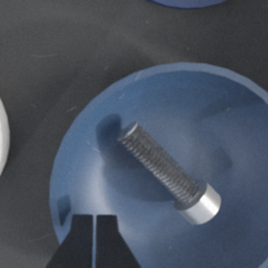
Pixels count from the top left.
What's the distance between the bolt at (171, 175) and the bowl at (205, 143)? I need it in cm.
about 3.0 cm

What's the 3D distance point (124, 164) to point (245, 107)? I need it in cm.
about 5.9 cm

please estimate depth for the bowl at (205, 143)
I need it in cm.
about 15.6 cm

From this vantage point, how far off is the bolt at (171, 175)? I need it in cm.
about 13.7 cm

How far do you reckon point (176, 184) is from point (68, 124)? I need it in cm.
about 5.7 cm

